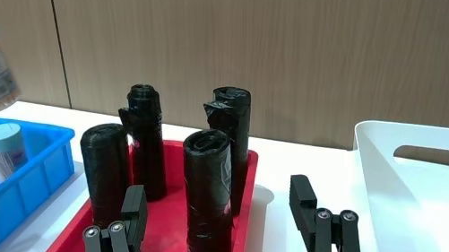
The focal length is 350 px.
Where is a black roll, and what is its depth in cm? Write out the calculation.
Pixel: (206, 148)
Edge pixels: (186, 198), (229, 196)
Size in pixels = √((229 - 186)² + (198 - 196)²) = 43 px
Physical size ≈ 4.1 cm
Distance = focal length · physical size / size in pixels = 350 · 4.1 / 43 = 33.4 cm
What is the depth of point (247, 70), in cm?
60.9
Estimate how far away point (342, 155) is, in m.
0.592
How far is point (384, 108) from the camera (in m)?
0.559
